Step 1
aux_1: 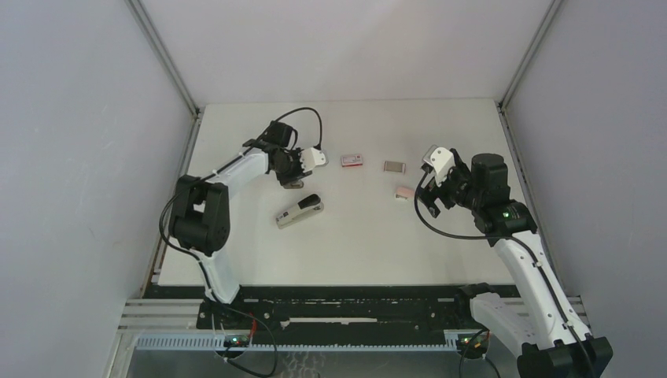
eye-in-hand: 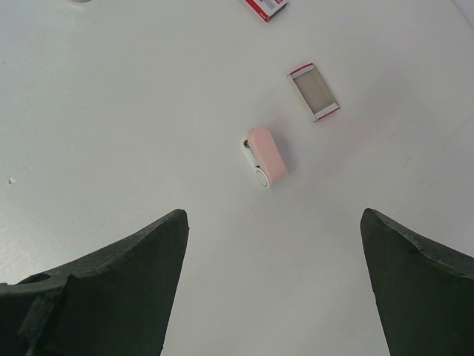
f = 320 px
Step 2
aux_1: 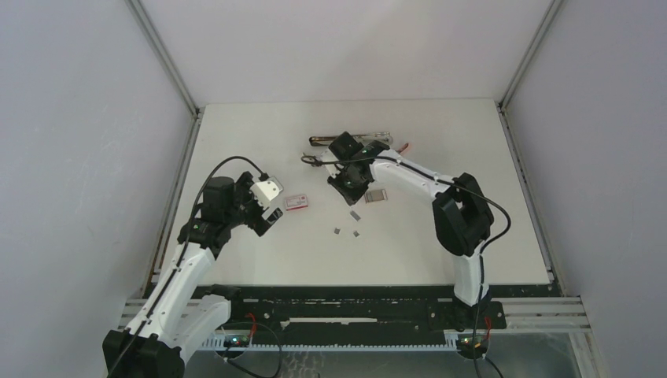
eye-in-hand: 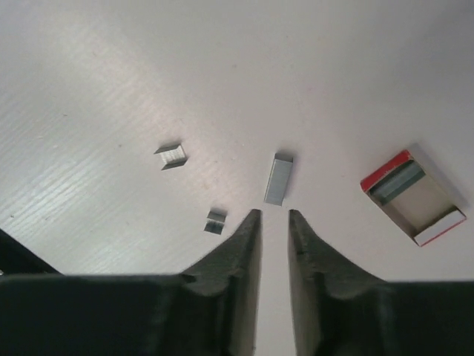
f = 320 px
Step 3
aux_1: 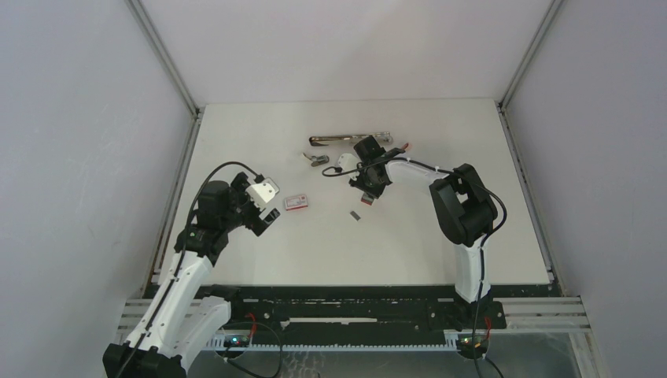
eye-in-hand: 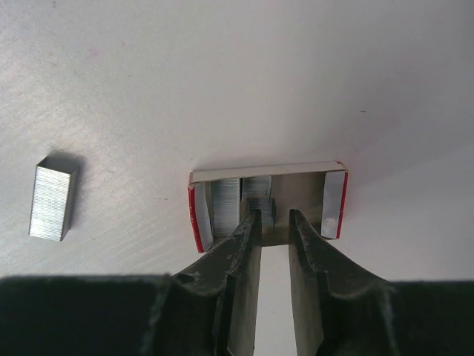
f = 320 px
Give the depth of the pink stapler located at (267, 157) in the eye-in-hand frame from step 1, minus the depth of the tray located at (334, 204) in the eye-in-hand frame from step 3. 19.5 centimeters
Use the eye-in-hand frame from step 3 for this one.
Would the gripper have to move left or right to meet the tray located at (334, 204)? right
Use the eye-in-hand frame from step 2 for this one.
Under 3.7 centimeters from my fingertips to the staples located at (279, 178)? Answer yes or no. no
